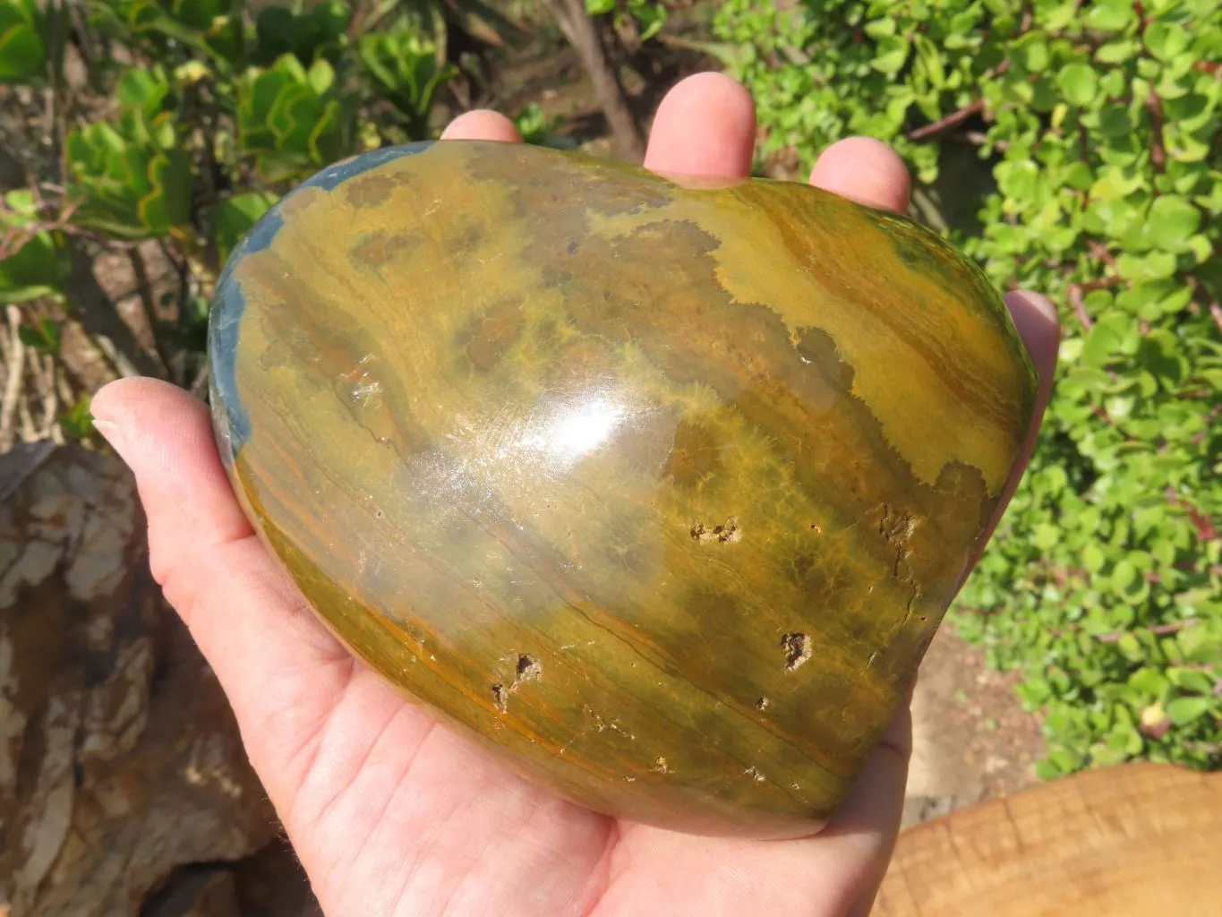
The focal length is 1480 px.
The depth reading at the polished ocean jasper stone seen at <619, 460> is 219 mm.
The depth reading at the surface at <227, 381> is 239 mm.
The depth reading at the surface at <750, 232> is 231 mm.
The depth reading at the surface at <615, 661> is 221 mm.
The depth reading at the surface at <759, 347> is 221 mm.
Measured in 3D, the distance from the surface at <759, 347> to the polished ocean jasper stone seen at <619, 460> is 27 mm.
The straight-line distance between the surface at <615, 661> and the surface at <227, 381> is 77 mm.
